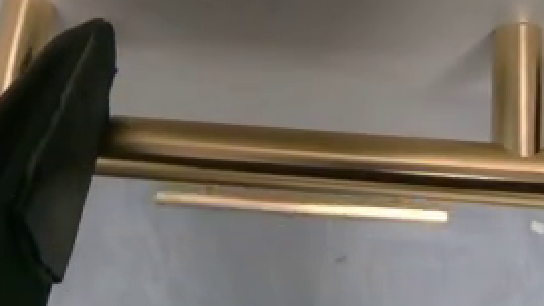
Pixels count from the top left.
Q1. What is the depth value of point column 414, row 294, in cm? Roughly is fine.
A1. 50

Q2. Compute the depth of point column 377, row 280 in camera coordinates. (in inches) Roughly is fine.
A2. 20

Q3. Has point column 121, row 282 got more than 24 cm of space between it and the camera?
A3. yes

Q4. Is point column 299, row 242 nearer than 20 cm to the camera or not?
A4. no

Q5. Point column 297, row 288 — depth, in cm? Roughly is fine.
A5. 51

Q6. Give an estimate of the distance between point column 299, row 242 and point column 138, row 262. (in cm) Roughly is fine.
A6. 12

